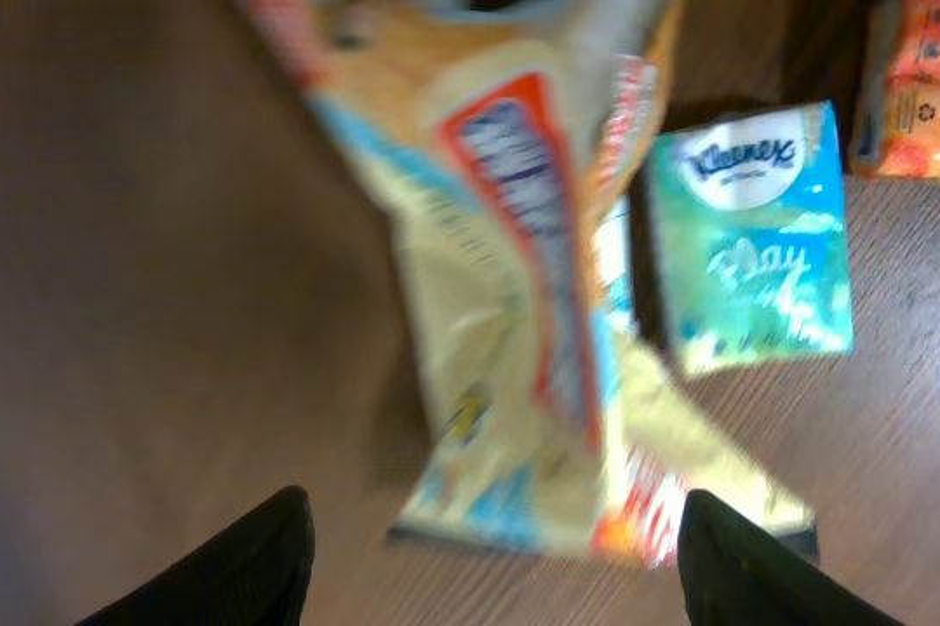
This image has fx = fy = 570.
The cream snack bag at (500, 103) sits 0.098 meters from the gripper's fingertips.
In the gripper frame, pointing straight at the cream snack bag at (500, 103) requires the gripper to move up.
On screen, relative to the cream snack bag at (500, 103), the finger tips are lower.
